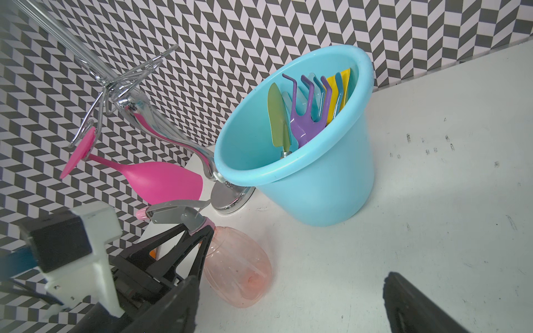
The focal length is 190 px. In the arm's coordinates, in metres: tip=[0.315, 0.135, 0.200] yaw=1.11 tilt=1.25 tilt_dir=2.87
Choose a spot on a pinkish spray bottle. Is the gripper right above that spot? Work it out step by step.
Pinkish spray bottle: at (239, 270)
Where the gripper would land: (363, 324)
Offset right in the image ≈ -0.141 m
Offset up in the image ≈ 0.056 m
Image right, in the arm's axes = (cos(yaw), sin(yaw)) = (cos(1.11), sin(1.11)) = (0.445, 0.896)
Image up, in the arm's axes = (-sin(yaw), cos(yaw)) = (-0.896, 0.445)
Move = offset right × image right + offset up × image up = -0.141 × (0.445, 0.896) + 0.056 × (-0.896, 0.445) = (-0.113, -0.101) m
New position = tip + move = (0.315, 0.135) + (-0.113, -0.101) = (0.202, 0.034) m
Length of the move = √((-0.113)² + (-0.101)²) = 0.152 m
Lined up (within 0.02 m)? 0.152 ≥ 0.02, so no
